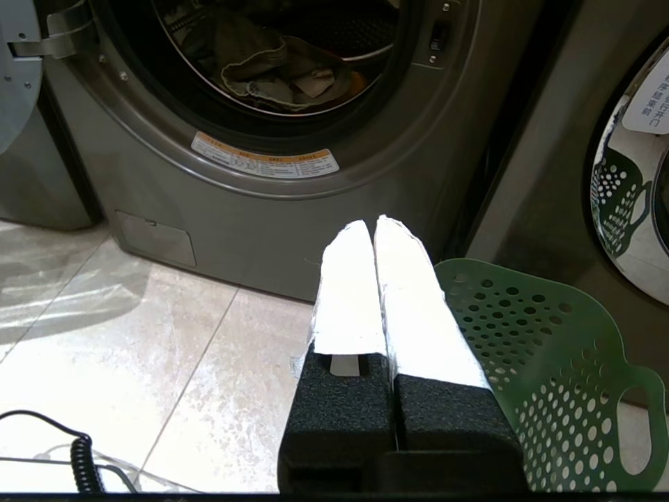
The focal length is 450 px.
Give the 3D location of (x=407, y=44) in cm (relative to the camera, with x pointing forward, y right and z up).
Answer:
(53.8, 8.7, 24.9)

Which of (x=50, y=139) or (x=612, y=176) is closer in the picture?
(x=612, y=176)

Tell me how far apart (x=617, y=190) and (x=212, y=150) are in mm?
582

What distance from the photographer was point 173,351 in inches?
34.44

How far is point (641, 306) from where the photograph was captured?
667mm

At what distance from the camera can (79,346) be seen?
0.865 meters

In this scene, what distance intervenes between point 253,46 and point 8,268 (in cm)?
71.8

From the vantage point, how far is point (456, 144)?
587 mm

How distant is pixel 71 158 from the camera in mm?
900

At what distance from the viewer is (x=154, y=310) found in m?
0.929

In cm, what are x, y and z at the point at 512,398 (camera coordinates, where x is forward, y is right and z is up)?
(82.1, 32.6, -27.0)

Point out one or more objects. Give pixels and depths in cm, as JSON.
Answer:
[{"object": "basket", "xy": [555, 377], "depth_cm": 70.6}]

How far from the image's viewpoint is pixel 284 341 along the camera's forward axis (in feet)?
2.975

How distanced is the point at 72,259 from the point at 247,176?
53.7cm

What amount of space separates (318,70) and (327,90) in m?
0.042

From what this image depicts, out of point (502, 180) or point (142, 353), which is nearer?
point (502, 180)

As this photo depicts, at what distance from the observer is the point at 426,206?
0.682 m

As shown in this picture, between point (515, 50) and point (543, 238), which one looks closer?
point (515, 50)
